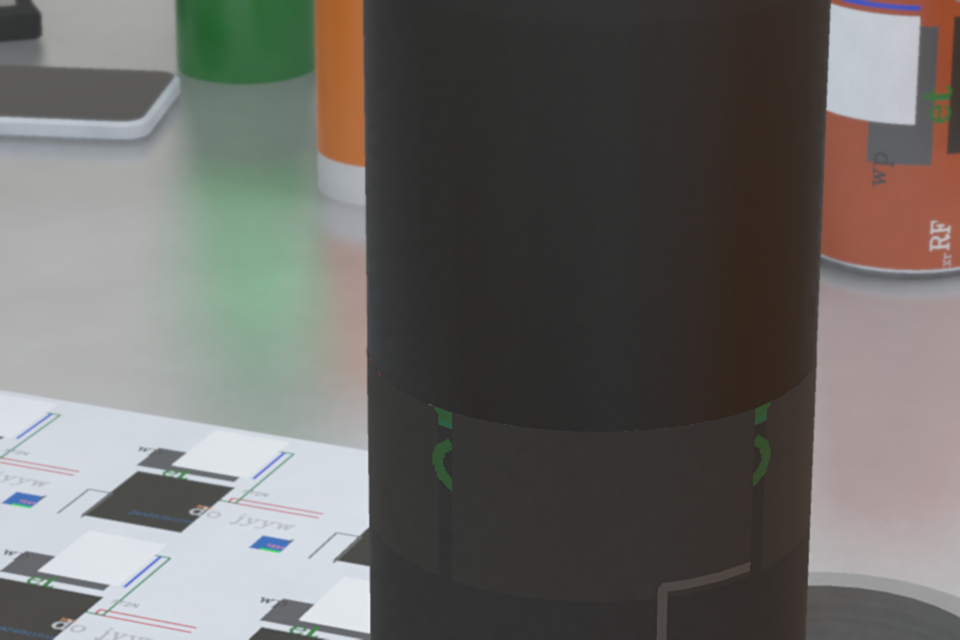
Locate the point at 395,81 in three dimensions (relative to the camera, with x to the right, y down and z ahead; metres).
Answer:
(-0.015, -0.044, 0.592)

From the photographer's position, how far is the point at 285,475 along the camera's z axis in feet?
3.15

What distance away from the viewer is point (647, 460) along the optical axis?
1.957 feet

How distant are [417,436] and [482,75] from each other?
7.6 cm

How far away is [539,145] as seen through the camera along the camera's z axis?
576 millimetres

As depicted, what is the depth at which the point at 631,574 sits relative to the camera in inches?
23.80

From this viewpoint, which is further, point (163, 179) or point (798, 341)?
point (163, 179)

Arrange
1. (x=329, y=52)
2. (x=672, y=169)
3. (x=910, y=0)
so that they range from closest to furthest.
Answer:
(x=672, y=169), (x=910, y=0), (x=329, y=52)

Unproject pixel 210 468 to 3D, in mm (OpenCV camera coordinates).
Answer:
(-80, 44, 966)

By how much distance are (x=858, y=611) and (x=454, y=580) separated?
0.637 ft

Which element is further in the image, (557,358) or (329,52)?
(329,52)

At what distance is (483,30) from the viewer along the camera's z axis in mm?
572

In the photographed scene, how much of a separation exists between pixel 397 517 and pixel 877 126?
1.676 feet

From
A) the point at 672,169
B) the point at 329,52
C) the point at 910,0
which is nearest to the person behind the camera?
the point at 672,169

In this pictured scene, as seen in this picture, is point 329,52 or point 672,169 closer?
point 672,169

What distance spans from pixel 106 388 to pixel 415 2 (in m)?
0.47

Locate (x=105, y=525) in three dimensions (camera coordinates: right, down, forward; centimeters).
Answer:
(-10.7, 5.9, 92.8)

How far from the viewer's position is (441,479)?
0.61 metres

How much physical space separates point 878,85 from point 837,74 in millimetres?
16

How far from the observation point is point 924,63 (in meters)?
1.09

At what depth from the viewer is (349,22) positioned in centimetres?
117.2

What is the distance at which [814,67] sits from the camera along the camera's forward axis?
1.952 feet

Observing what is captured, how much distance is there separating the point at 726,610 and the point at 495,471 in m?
0.05
